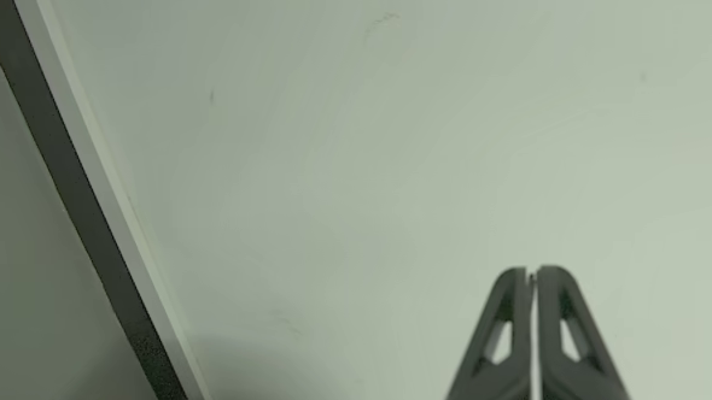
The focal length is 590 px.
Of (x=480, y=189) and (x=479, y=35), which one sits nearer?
(x=479, y=35)

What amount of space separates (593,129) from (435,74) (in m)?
0.164

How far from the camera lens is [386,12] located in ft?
1.820

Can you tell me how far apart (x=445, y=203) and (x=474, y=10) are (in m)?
0.204

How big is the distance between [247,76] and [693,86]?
427 millimetres

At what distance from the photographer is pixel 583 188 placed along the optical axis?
0.589 meters

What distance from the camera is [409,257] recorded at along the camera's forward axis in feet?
2.249

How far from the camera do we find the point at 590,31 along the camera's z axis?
513mm

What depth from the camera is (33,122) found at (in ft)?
2.293

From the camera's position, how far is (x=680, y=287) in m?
0.619

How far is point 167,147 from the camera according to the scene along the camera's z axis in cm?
68.4

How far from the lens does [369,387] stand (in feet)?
2.656

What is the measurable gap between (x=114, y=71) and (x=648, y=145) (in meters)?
0.529

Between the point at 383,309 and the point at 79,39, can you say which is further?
the point at 383,309

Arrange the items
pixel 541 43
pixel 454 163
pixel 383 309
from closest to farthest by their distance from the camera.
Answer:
pixel 541 43 < pixel 454 163 < pixel 383 309

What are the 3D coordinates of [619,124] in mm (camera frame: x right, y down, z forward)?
(255, -76, 547)

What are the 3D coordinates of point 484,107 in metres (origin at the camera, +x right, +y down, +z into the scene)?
(0.123, -0.091, 0.574)

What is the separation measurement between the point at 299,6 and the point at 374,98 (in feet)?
0.338

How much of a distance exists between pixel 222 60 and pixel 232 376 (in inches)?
17.28

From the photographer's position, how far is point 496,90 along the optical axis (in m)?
0.562

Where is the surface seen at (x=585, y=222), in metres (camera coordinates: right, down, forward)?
(0.245, 0.023, 0.608)

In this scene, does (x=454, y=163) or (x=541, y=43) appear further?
(x=454, y=163)

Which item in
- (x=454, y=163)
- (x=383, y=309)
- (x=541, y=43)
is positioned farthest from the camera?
(x=383, y=309)
